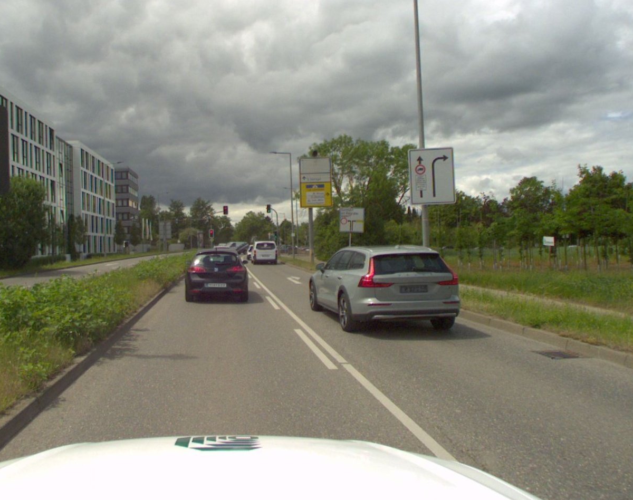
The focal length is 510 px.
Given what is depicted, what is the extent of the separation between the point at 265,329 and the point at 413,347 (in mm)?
2651

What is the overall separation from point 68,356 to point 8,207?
25.9 metres

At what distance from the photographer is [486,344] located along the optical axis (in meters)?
8.17

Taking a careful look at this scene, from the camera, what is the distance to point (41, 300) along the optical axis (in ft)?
23.2

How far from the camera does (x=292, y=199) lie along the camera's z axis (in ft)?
158

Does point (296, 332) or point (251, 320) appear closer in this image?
point (296, 332)

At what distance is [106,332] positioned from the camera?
7.41m

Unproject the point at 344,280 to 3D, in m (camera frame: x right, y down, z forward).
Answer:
(0.40, 0.53, 9.40)

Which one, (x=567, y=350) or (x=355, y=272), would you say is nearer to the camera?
(x=567, y=350)

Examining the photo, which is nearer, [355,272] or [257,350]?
[257,350]

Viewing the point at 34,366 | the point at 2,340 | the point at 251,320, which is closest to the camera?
the point at 34,366

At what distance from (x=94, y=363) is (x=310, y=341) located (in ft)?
10.9

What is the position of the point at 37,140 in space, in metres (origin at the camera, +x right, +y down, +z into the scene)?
(-34.85, -13.53, 58.04)

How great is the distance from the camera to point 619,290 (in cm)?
1910

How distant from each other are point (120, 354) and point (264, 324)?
340cm

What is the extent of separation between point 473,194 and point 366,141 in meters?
26.0

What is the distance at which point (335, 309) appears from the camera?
10.2 meters

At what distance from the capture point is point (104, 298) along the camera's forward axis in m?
7.66

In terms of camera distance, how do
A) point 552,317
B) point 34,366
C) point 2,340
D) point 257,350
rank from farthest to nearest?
point 552,317 > point 257,350 > point 2,340 > point 34,366

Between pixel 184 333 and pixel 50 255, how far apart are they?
197ft

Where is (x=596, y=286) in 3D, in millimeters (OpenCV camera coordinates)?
(9636, 1275, 20940)

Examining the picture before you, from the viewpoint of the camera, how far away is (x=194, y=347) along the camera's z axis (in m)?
7.33

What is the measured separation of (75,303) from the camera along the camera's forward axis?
712 centimetres
